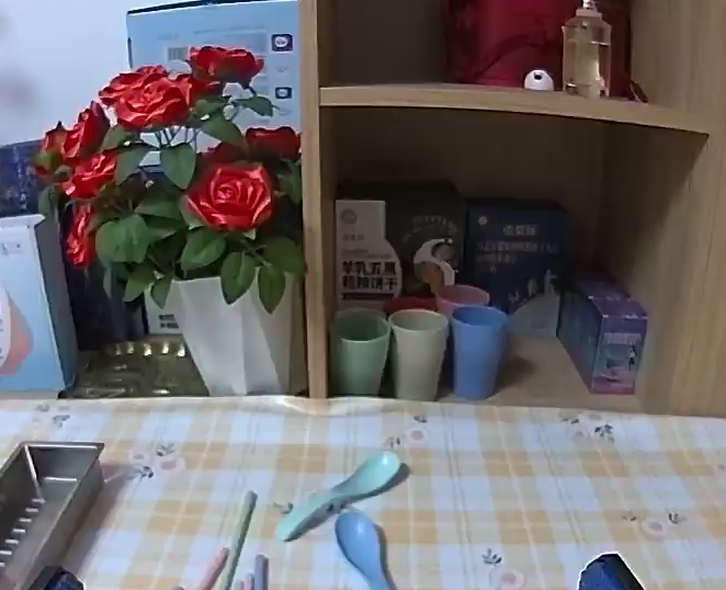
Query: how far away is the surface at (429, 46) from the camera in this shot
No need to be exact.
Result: Approx. 95 cm.
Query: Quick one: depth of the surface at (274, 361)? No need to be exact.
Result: Approx. 77 cm.
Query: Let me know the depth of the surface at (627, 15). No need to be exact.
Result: Approx. 84 cm.
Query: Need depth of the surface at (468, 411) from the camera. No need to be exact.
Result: Approx. 76 cm.
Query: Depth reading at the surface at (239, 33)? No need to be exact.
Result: Approx. 90 cm.
